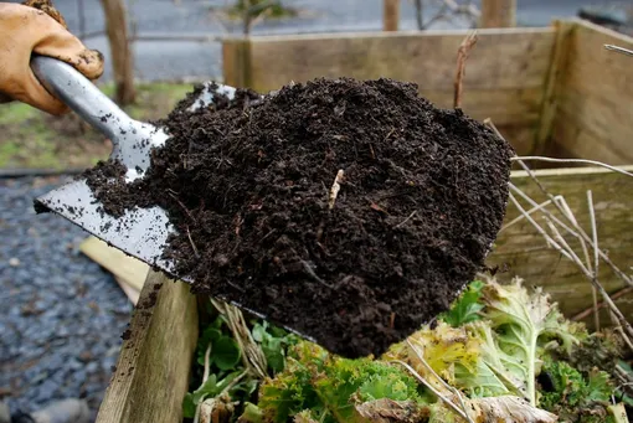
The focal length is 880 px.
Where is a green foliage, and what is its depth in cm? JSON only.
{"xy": [521, 334], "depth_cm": 112.9}
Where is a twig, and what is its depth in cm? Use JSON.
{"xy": [595, 258], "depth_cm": 117.2}
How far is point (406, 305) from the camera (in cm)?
82.4
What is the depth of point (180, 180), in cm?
99.7
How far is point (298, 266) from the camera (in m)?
0.844
